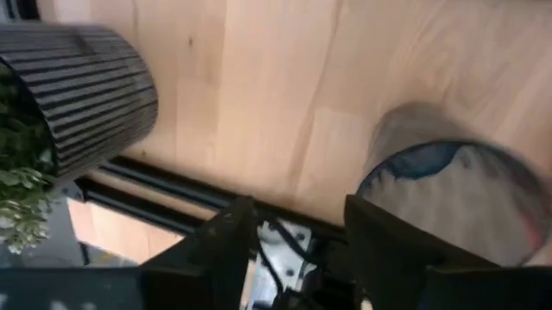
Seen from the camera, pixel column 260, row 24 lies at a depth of 228 millimetres.
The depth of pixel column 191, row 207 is 334 millimetres.
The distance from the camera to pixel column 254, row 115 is 266 millimetres.
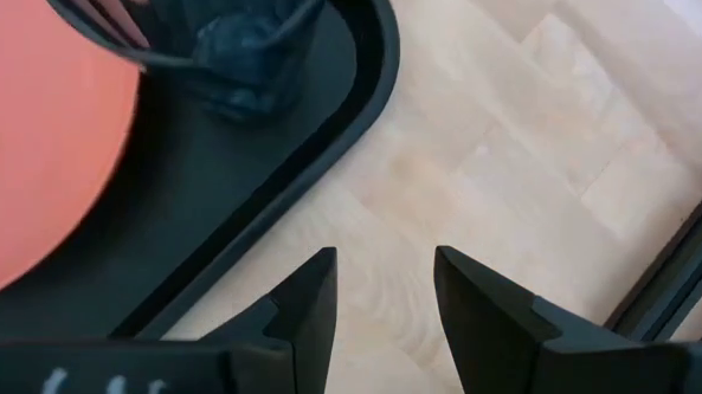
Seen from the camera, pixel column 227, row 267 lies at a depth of 209 millimetres.
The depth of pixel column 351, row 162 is 226 millimetres.
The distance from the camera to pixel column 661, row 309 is 226 millimetres.
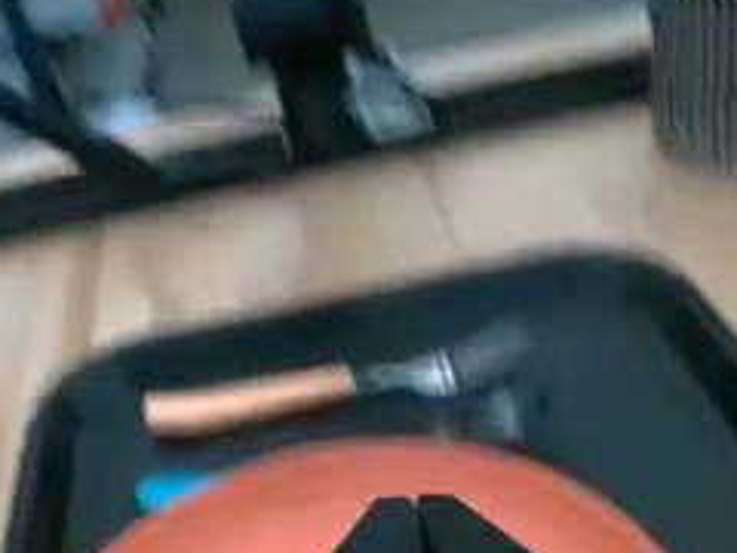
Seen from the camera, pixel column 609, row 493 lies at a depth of 429 millimetres.
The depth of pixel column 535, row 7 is 3591 millimetres.
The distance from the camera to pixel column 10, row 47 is 2717 millimetres.
